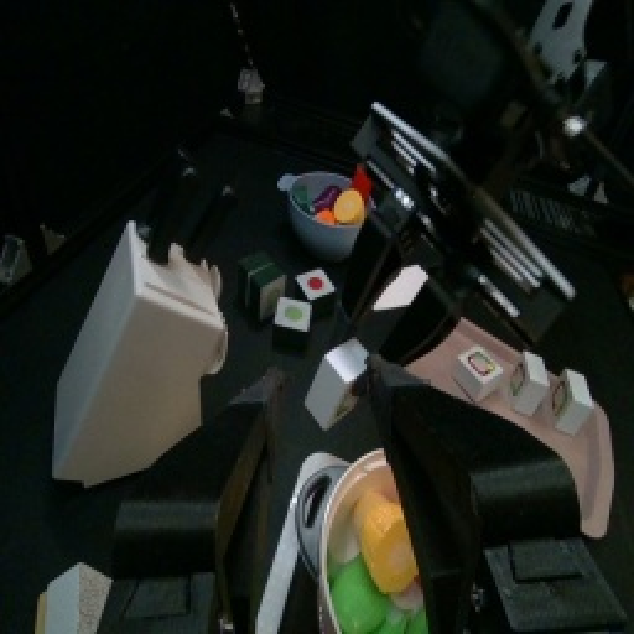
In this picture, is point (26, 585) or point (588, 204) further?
point (588, 204)

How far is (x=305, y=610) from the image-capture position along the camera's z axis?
8.11 inches

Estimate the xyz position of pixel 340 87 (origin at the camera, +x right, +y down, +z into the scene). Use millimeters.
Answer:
(33, -262, 582)

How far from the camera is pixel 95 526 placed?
0.214 metres

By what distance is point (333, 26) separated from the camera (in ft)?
1.787

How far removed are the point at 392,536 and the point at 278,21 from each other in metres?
0.546

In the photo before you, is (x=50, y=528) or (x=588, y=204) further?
(x=588, y=204)

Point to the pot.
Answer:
(367,553)

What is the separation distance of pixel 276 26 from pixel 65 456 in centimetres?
51.3

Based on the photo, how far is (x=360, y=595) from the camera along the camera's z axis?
0.184 m

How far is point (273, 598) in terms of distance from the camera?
0.208 metres

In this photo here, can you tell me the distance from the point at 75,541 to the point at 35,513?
0.027 metres

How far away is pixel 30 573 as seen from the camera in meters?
0.198

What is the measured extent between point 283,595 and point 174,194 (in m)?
0.169

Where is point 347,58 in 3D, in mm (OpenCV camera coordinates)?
(43, -286, 561)

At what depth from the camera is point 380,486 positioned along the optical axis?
21.2cm

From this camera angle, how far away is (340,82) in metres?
0.578
